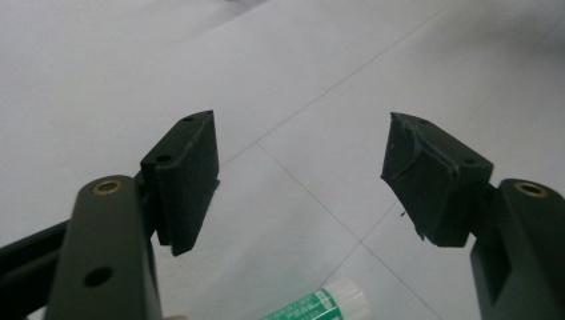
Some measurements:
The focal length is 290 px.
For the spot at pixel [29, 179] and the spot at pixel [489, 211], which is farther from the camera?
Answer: spot at pixel [29, 179]
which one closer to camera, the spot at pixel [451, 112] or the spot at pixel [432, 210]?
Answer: spot at pixel [432, 210]
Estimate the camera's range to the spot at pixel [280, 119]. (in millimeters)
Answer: 211
